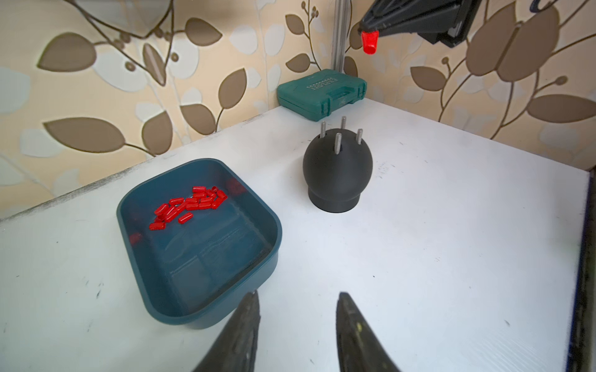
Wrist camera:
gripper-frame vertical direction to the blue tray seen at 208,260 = down
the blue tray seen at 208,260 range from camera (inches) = 12
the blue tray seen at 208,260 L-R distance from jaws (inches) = 5 to the left
